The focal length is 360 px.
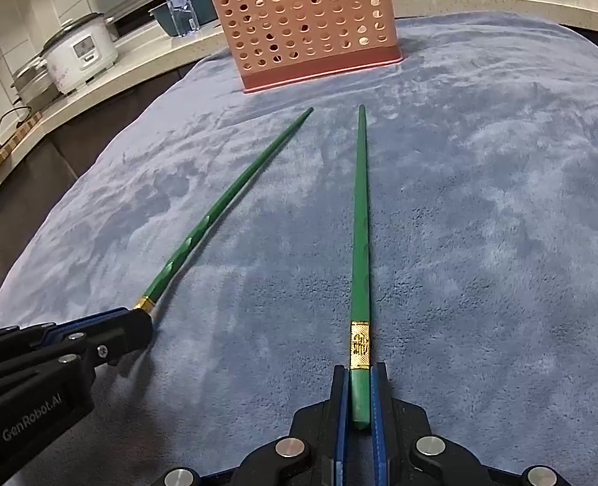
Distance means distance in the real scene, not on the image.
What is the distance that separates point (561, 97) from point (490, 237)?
0.184 metres

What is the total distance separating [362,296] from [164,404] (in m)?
0.100

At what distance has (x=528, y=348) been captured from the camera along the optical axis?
108 mm

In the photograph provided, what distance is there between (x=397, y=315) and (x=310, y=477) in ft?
0.275

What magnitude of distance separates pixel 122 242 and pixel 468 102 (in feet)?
0.902

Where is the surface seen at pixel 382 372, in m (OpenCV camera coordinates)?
(0.027, 0.043, 0.111)

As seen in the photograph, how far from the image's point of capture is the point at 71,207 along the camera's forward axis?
1.072 ft

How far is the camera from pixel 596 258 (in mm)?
120

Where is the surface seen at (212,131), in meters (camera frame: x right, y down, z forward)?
(-0.085, -0.108, 0.330)

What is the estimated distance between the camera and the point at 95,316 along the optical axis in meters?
0.156

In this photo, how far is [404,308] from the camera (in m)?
0.138

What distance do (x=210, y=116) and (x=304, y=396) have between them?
32.5cm

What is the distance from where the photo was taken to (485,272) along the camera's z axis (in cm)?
13.5

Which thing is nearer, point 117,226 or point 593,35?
point 117,226

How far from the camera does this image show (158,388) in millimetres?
148

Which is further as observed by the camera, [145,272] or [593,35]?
[593,35]

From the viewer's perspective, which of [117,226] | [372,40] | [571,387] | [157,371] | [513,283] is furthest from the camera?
[372,40]

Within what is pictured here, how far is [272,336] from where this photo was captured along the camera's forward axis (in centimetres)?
14.9

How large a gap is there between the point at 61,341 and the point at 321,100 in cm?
26.7

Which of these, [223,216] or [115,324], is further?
[223,216]

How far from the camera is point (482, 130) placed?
209mm

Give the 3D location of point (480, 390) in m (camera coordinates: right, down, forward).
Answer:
(0.062, 0.050, 0.105)

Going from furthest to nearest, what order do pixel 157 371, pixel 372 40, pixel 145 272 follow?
pixel 372 40 → pixel 145 272 → pixel 157 371
